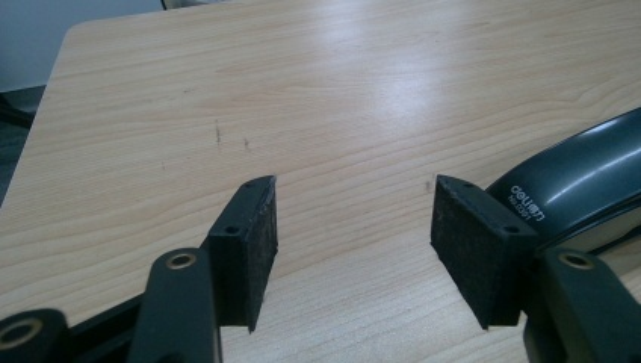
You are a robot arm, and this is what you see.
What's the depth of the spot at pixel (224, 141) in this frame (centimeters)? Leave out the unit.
26.0
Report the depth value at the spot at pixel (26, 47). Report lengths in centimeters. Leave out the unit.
112.9
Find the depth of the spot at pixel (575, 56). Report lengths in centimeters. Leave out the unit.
33.9
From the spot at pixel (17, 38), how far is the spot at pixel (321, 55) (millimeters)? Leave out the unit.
1322
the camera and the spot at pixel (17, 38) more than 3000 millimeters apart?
no
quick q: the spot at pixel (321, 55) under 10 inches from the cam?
no
